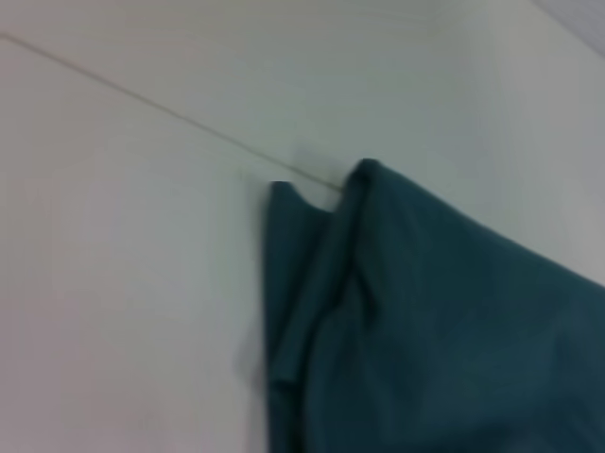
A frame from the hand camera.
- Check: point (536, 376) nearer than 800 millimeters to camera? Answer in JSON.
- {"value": true}
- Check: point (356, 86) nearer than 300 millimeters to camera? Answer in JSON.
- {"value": false}
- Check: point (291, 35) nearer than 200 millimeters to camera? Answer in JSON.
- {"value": false}
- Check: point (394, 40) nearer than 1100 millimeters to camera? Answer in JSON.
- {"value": true}
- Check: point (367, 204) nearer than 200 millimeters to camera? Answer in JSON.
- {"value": false}
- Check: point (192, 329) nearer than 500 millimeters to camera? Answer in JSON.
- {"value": true}
